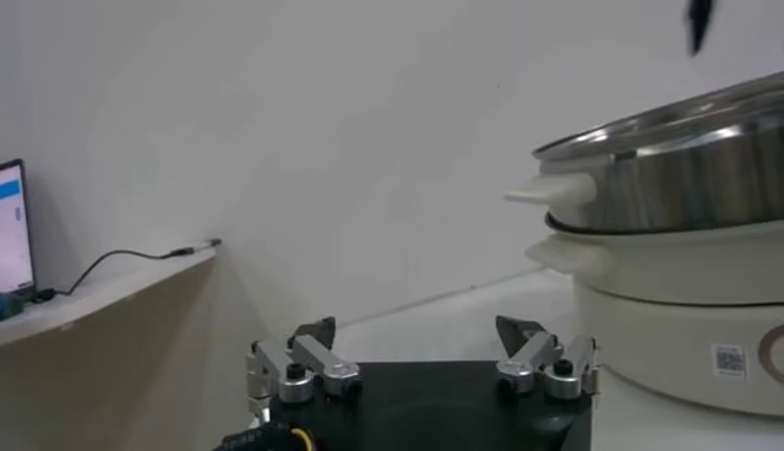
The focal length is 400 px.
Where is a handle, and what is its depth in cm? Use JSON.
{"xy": [565, 190], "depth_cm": 31.9}
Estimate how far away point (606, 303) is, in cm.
34.6
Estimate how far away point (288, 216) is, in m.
0.725
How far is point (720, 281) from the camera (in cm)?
26.8
